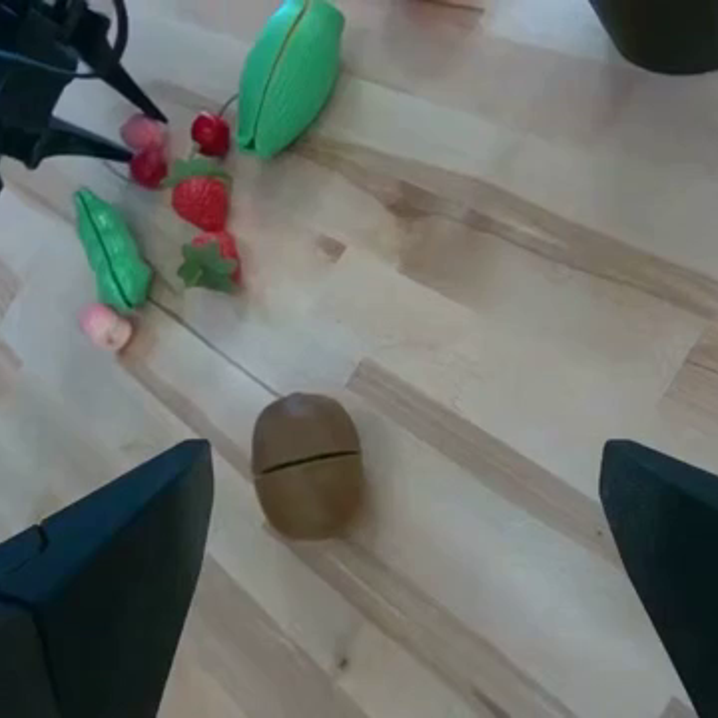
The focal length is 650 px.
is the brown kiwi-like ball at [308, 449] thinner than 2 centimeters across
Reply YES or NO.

NO

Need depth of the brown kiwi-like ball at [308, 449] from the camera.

~27.6 centimeters

